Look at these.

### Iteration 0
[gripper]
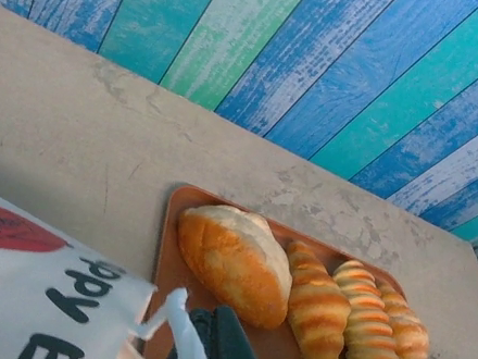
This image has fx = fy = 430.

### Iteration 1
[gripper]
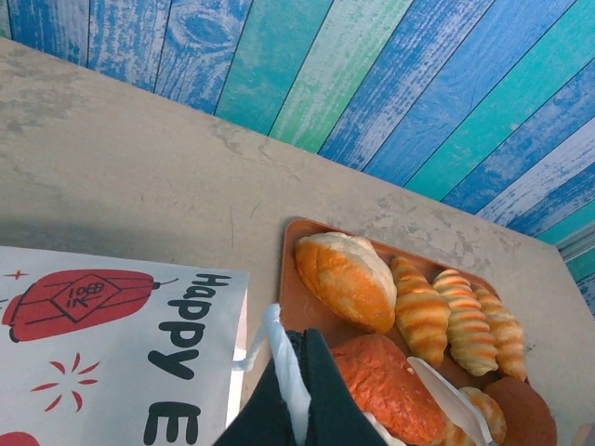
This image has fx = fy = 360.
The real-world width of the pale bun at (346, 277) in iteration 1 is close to 3.5 inches.
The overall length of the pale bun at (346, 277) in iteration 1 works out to 5.7 inches.
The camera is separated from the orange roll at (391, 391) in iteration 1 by 12.4 inches.
